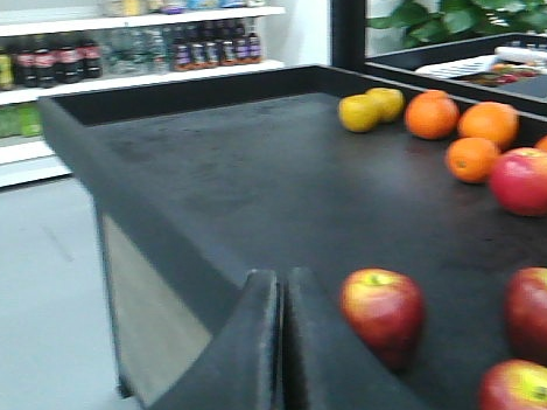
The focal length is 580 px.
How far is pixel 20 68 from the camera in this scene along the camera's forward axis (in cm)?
269.9

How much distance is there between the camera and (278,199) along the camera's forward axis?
34.47 inches

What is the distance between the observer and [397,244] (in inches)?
29.06

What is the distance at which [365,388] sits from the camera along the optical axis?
0.253 feet

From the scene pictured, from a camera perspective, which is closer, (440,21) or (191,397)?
(191,397)

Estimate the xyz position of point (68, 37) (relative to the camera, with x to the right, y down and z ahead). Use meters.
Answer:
(-1.026, -0.835, 2.855)

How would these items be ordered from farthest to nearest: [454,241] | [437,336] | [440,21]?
[440,21] > [454,241] > [437,336]

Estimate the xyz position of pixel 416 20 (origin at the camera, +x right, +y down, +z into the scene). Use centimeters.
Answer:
(72.2, -93.0, 285.6)

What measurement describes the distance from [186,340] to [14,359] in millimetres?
887

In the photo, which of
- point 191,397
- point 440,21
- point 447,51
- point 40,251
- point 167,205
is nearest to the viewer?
point 191,397

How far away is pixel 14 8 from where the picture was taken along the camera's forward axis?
108.82 inches

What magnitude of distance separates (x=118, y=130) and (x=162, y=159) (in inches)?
8.58

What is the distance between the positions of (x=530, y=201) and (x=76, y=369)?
1.231 metres

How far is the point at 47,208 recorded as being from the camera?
2489 millimetres

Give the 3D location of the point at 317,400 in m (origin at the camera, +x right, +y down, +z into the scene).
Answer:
(0.006, 0.025, 0.075)

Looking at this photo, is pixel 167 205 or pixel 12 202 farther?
pixel 12 202

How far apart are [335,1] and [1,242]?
1.555 metres

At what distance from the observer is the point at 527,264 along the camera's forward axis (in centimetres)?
68.6

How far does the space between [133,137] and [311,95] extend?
1.710ft

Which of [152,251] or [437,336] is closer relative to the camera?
[437,336]

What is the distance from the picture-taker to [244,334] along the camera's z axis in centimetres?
9.1

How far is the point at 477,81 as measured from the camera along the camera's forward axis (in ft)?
4.843

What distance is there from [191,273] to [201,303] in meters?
0.033
